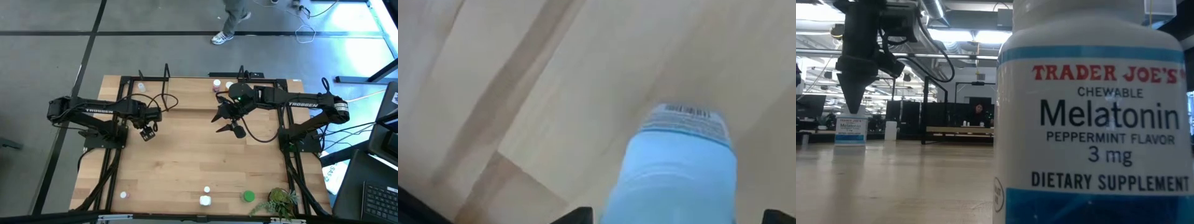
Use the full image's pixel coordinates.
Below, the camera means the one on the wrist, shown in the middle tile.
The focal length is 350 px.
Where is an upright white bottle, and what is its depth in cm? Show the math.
Position in the image: (669, 216)
Edges: (606, 204), (735, 204)
Apparent size = 735 - 606 = 129 px
Actual size ≈ 3.5 cm
Distance from the camera = focal length · actual size / apparent size = 350 · 3.5 / 129 = 9.5 cm
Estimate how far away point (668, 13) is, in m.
0.152
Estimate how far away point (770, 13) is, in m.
0.146
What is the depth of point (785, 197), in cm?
17.2
